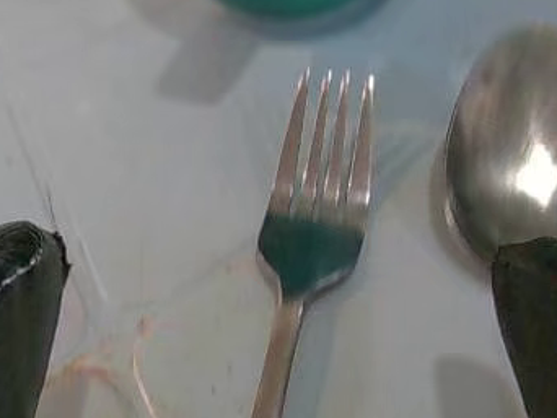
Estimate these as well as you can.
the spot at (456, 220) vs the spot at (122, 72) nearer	the spot at (456, 220)
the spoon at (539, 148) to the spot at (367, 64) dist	2.8 inches
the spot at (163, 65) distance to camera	7.9 inches
